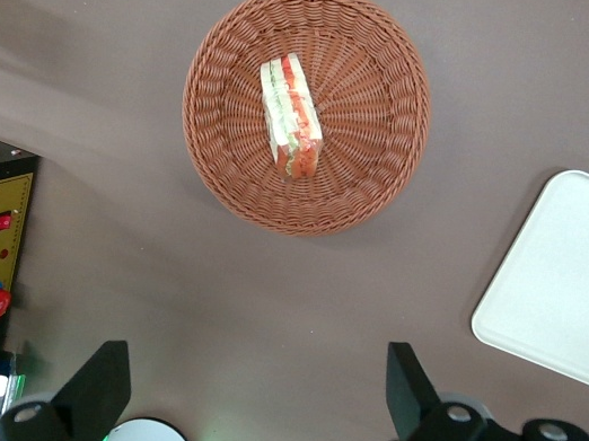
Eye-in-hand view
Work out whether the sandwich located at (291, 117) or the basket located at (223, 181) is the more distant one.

the basket

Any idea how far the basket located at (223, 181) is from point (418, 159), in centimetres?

~23.9 cm

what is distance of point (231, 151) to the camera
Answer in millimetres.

~572 mm

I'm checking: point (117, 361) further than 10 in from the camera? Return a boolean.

false

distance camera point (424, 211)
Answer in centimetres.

~58.7 cm

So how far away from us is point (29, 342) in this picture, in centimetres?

~69.3 cm

